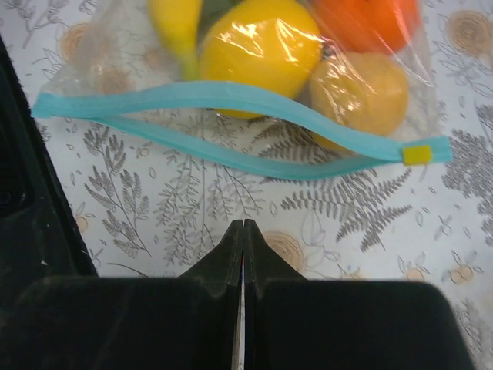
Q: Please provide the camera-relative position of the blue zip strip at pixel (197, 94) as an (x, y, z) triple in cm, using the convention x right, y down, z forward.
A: (-2.4, -4.6, 14.7)
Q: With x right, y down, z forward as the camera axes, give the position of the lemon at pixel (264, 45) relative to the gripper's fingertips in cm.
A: (1.1, -9.7, 1.6)
